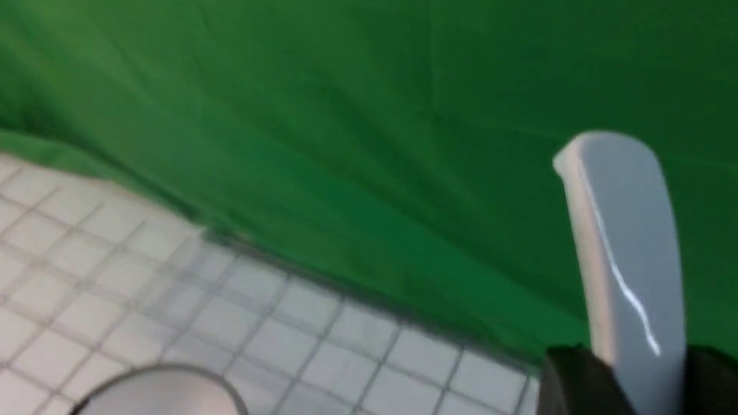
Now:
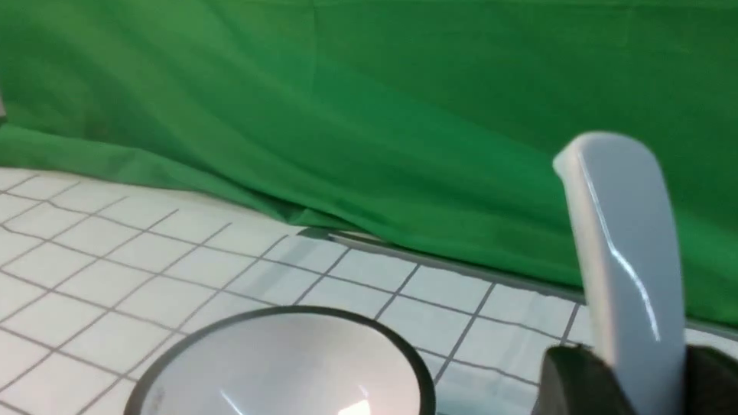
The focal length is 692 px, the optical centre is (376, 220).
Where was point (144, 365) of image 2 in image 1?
[68, 377]
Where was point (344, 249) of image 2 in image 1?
[233, 257]
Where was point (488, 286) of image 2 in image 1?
[338, 307]
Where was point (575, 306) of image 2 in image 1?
[398, 330]
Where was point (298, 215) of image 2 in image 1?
[203, 220]
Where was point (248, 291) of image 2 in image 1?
[154, 309]
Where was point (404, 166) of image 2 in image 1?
[280, 201]
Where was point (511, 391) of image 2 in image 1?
[331, 411]
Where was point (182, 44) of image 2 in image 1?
[92, 71]
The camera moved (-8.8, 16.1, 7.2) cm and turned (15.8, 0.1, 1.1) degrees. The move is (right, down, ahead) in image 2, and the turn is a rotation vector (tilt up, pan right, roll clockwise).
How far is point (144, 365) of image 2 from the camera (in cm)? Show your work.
Match in image 1: (68, 377)
Lens distortion: small
Corrected for the turn = (68, 377) rotated by (-15.8, -0.1, -1.1) degrees = (37, 604)
Shift in y = 604 − 365 = 239 px
Pixels from centre = 604 − 220 = 384 px
Depth = (focal length × move down − pixels from centre × move ahead) / shift = (692 × 16.1 − 384 × 7.2) / 239 = (11141.2 − 2764.8) / 239 = 8376.4 / 239 = 35.0 cm
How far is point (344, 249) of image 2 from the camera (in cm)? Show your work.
Match in image 1: (233, 257)
Lens distortion: small
Corrected for the turn = (233, 257) rotated by (-15.8, -0.1, -1.1) degrees = (226, 459)
Shift in y = 459 − 249 = 210 px
Pixels from centre = 459 − 220 = 239 px
Depth = (focal length × move down − pixels from centre × move ahead) / shift = (692 × 16.1 − 239 × 7.2) / 210 = (11141.2 − 1720.8) / 210 = 9420.4 / 210 = 44.9 cm
